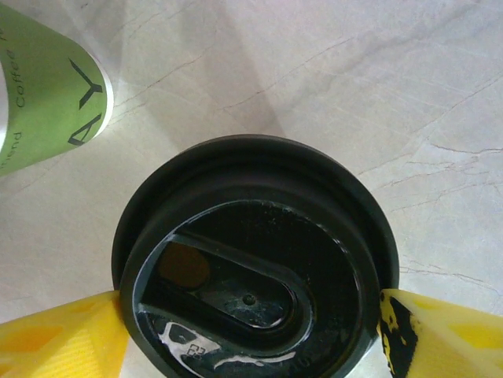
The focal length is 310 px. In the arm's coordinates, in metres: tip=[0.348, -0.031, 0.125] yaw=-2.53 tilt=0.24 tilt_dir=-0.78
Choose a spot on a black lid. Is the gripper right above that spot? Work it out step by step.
Black lid: pixel (251, 268)
Going straight down, the gripper lands at: (252, 306)
Error right in the image ≈ 0.000 m
Error up in the image ≈ 0.017 m
Image right, in the arm's axes = (cos(yaw), sin(yaw)) = (cos(-2.53), sin(-2.53)) = (-0.819, -0.574)
Image up, in the arm's axes = (-sin(yaw), cos(yaw)) = (0.574, -0.819)
Move = error right × image right + error up × image up = 0.000 × (-0.819, -0.574) + 0.017 × (0.574, -0.819) = (0.010, -0.014) m
New position = tip + move = (0.348, -0.031) + (0.010, -0.014) = (0.358, -0.045) m
Length of the move = √(0.010² + (-0.014)²) = 0.017 m
Lined up (within 0.02 m)? 0.017 < 0.02, so yes
